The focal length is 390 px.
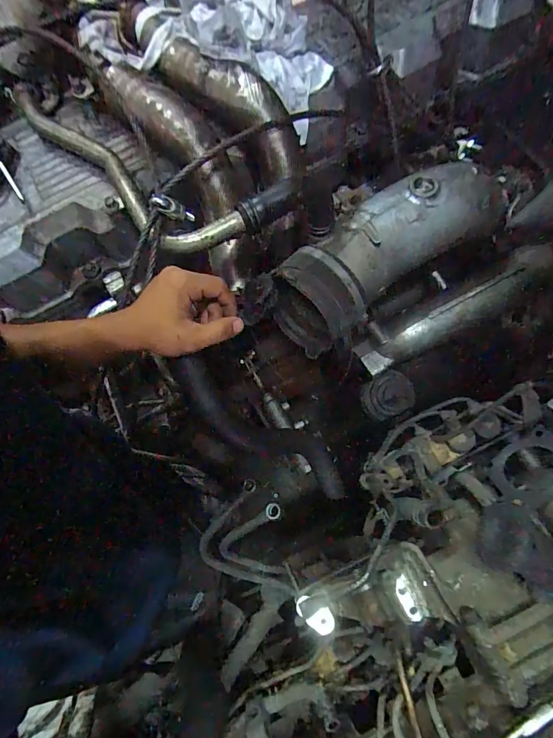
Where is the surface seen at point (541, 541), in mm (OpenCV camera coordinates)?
(332, 220, 473)

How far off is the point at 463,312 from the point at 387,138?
0.314m

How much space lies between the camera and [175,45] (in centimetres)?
54.8

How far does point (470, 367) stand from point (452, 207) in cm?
30.9

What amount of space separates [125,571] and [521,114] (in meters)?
1.045

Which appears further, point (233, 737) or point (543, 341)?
point (543, 341)

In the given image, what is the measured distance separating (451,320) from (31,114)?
71.4 cm

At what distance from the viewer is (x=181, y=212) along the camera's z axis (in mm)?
464

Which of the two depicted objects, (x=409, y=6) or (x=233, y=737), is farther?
(x=409, y=6)

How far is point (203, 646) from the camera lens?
1.632 feet

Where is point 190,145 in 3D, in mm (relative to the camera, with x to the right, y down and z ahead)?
(-103, -262, 487)

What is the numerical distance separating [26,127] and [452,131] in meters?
0.704

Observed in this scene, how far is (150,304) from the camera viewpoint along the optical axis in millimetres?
372

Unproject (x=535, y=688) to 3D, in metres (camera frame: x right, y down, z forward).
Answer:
(0.277, 0.342, 0.386)

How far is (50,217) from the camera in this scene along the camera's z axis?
1.785 ft

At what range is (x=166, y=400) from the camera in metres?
0.691

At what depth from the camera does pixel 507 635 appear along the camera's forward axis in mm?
405

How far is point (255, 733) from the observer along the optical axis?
38.0cm

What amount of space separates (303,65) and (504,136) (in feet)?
1.483

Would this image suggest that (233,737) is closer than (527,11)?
Yes

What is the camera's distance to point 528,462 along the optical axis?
1.836ft

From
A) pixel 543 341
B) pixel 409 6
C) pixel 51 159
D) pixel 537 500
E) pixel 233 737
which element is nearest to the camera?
pixel 233 737

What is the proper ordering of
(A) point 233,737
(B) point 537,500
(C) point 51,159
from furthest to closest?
(C) point 51,159
(B) point 537,500
(A) point 233,737
